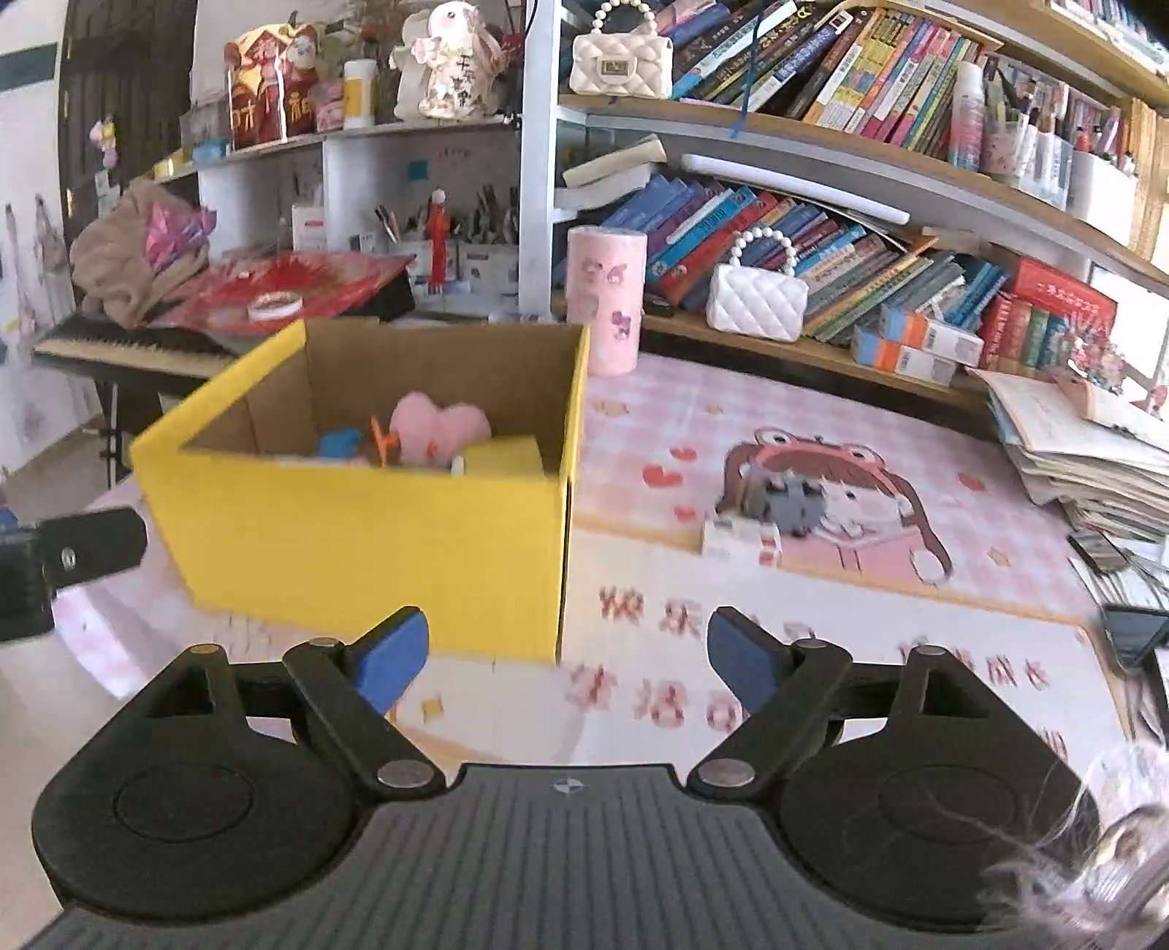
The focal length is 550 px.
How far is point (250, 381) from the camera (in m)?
0.335
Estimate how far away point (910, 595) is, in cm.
33.1
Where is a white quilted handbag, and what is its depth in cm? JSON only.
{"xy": [619, 64], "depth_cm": 50.8}
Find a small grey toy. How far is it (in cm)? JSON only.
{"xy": [793, 503], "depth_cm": 36.8}
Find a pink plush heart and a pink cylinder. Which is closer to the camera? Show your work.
Pink plush heart: pixel (432, 433), depth ~ 39.3 cm
Pink cylinder: pixel (606, 259), depth ~ 53.8 cm
Depths: 39.3 < 53.8
Closer to the camera: pink plush heart
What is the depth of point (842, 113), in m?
0.509
